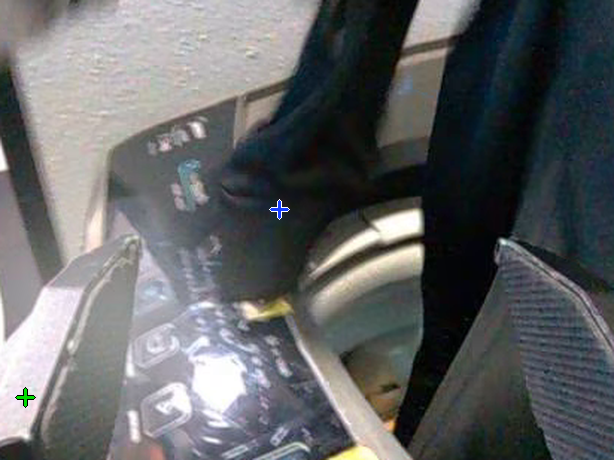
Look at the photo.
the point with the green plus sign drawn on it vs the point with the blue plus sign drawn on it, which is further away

The point with the blue plus sign drawn on it.

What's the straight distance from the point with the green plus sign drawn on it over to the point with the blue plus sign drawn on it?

About 7.8 inches.

